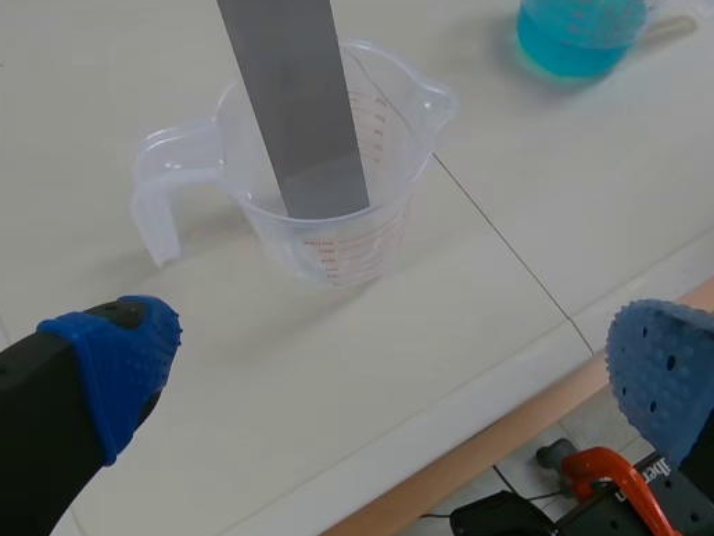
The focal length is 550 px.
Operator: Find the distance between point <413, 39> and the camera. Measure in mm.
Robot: 371 millimeters.
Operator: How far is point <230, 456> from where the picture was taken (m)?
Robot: 0.239 meters.
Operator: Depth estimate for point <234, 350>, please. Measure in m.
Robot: 0.263 meters.
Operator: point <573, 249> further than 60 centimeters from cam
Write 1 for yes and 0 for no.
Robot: 0
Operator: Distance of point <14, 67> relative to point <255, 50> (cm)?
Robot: 22.6 centimeters.
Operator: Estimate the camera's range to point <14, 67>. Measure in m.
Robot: 0.340 meters.
